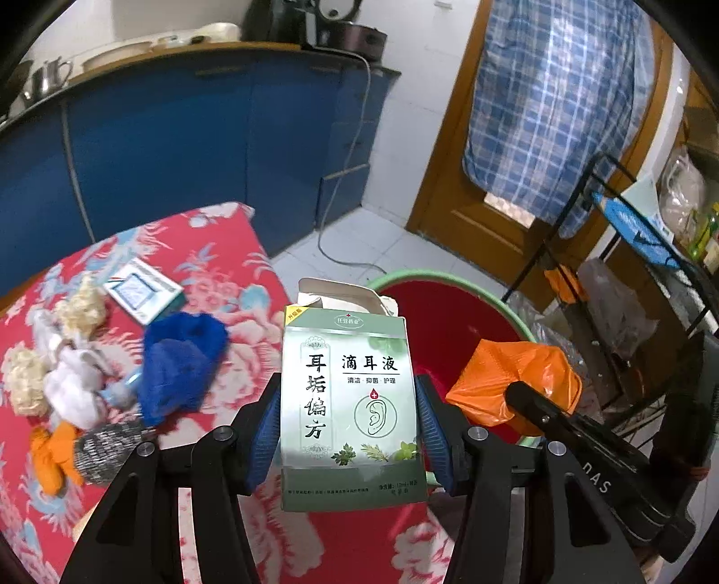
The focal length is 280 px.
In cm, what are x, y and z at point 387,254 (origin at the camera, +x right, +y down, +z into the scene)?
(15.3, -24.4, 125.6)

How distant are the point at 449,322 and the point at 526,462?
0.33m

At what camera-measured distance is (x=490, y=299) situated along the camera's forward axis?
12.86 inches

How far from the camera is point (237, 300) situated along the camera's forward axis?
0.779 ft

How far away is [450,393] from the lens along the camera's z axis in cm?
17.7

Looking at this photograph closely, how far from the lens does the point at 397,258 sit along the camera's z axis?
1.25 meters

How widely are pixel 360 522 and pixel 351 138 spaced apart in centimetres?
122.5

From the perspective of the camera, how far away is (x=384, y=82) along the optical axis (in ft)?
3.05

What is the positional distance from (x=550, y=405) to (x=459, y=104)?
1238 mm

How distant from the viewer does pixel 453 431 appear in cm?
7.9

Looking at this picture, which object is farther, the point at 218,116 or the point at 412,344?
the point at 218,116

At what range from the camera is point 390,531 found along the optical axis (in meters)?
0.14

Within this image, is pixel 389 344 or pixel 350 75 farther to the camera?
pixel 350 75

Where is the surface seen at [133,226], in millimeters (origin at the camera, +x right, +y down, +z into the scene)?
(-505, -186, 470)

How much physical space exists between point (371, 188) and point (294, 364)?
1.45 m

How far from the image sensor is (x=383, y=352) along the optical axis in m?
0.12

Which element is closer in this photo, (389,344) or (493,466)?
(493,466)
